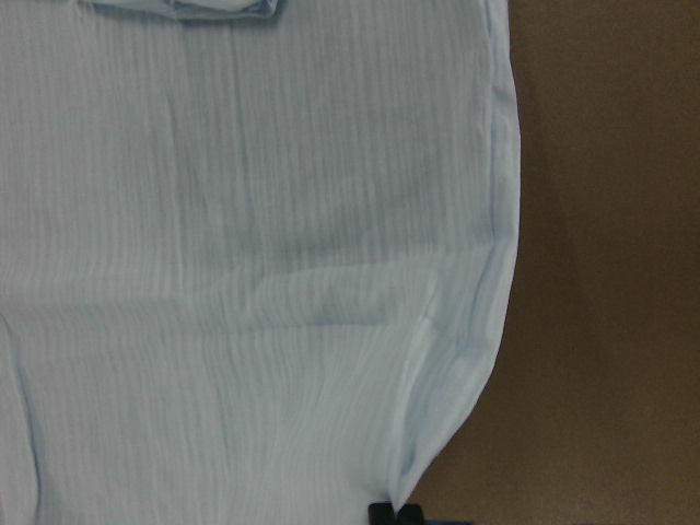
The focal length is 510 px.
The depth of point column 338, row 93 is 22.5 centimetres.
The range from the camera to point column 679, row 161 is 20.8 centimetres.
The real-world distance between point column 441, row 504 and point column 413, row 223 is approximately 12.6 centimetres.
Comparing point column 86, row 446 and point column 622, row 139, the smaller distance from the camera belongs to point column 622, row 139.
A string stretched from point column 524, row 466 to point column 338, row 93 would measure 18.3 centimetres.
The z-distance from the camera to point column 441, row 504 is 22.6 centimetres.
